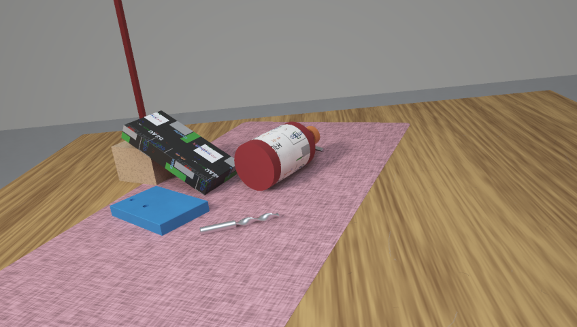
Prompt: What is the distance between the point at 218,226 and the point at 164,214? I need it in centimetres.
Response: 7.8 cm

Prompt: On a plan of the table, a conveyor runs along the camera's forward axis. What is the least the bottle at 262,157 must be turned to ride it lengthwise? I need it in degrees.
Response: 37°

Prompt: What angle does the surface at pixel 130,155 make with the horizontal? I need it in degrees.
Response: 90°

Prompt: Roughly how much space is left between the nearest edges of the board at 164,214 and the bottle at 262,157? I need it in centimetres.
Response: 7.4 cm

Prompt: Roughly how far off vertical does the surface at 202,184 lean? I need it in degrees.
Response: 1°

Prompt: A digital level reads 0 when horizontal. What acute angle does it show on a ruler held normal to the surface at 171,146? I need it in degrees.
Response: 60°

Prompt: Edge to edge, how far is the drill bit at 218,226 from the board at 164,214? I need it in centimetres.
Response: 3.7 cm

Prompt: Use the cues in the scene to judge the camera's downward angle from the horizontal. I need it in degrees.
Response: 20°

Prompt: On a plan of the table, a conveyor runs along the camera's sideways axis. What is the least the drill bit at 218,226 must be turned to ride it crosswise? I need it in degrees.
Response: 78°

